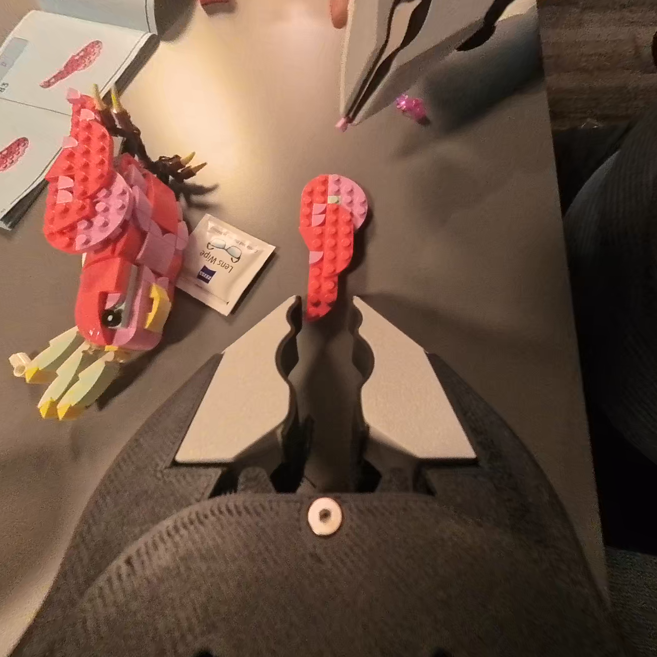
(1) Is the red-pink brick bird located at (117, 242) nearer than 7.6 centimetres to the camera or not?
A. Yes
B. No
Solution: B
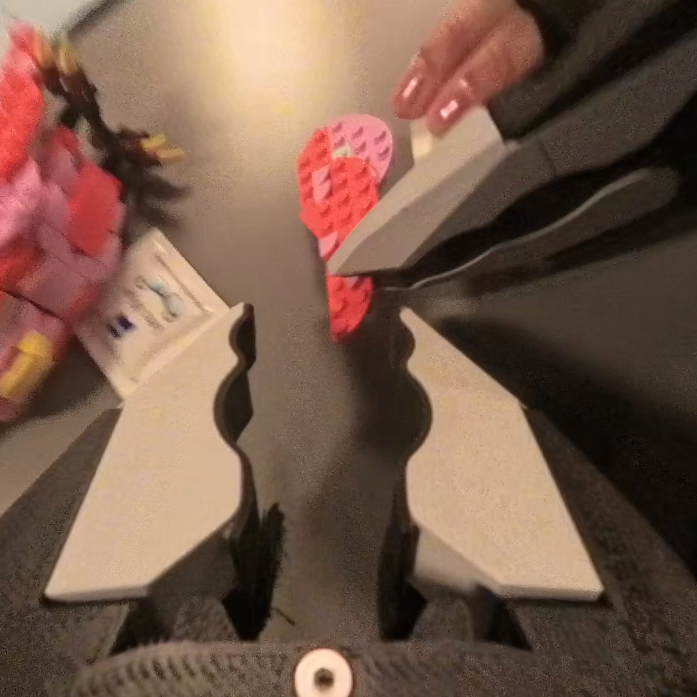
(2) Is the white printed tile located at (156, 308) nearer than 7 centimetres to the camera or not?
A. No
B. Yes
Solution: A
